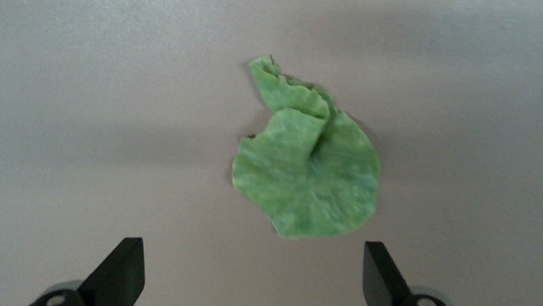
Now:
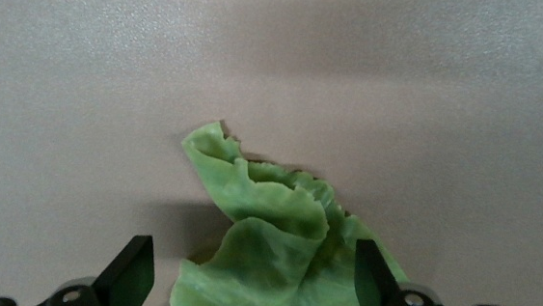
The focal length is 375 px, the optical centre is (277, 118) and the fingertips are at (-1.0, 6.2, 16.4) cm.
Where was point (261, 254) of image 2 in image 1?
[291, 130]
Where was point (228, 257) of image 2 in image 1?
[270, 133]
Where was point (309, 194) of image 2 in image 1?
[319, 96]
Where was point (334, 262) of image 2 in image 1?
[331, 139]
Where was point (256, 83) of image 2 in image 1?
[291, 33]
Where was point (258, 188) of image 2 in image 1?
[292, 90]
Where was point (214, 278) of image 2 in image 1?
[261, 148]
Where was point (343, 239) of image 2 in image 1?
[337, 126]
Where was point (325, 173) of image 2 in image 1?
[328, 87]
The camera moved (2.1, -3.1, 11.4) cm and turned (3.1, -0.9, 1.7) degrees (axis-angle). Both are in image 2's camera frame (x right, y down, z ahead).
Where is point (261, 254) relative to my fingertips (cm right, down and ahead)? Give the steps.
Same point in image 1: (291, 130)
Lens distortion: small
Corrected for the turn = (291, 130) rotated by (-3.1, 0.9, -1.7) degrees = (298, 150)
Parallax in y = 150 - 254 = -104 px
Pixels from centre = 150 - 118 = 32 px
Depth = (focal length × move down - pixels from centre × move ahead) / parallax = (375 × (-3.1) - 32 × 11.4) / (-104) = (-1162.5 - 364.8) / (-104) = -1527.3 / (-104) = 14.7 cm
Right of the camera = (x - centre x) × depth / focal length = (261 - 277) × 14.7 / 375 = -0.6 cm
Down from the camera = (y - centre y) × depth / focal length = (254 - 118) × 14.7 / 375 = 5.3 cm
Offset = (right, down, depth) - fingertips = (-0.6, 5.3, 14.7) - (-1.0, 6.2, 16.4) = (0.4, -0.9, -1.7) cm
Between the fingers? maybe
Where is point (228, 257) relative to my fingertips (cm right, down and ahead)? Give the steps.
Same point in image 1: (270, 133)
Lens distortion: small
Corrected for the turn = (270, 133) rotated by (-3.1, 0.9, -1.7) degrees = (277, 153)
Parallax in y = 153 - 257 = -104 px
Pixels from centre = 153 - 118 = 35 px
Depth = (focal length × move down - pixels from centre × move ahead) / parallax = (375 × (-3.1) - 35 × 11.4) / (-104) = (-1162.5 - 399) / (-104) = -1561.5 / (-104) = 15.0 cm
Right of the camera = (x - centre x) × depth / focal length = (228 - 277) × 15.0 / 375 = -2.0 cm
Down from the camera = (y - centre y) × depth / focal length = (257 - 118) × 15.0 / 375 = 5.6 cm
Offset = (right, down, depth) - fingertips = (-2.0, 5.6, 15.0) - (-1.0, 6.2, 16.4) = (-1.0, -0.6, -1.4) cm
Between the fingers? yes
